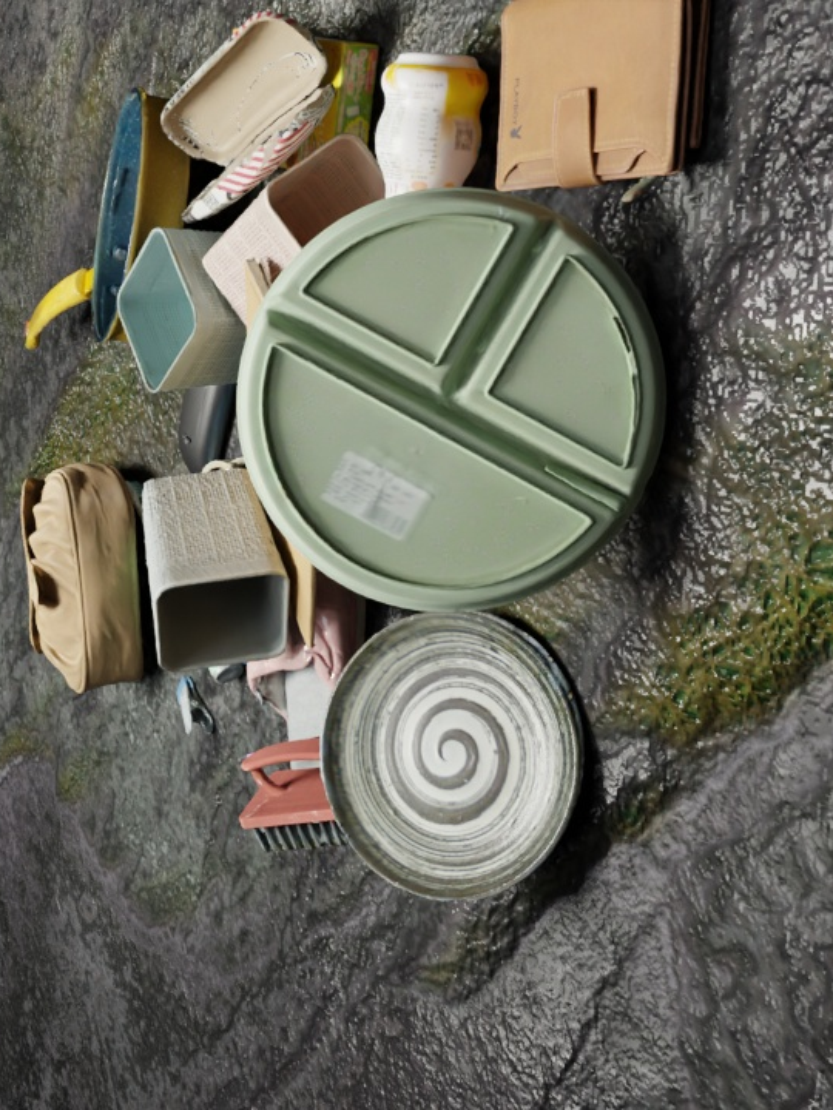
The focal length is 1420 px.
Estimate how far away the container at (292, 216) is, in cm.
92.2
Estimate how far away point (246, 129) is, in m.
0.908
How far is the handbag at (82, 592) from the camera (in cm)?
128.0
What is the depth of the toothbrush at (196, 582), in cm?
120.6
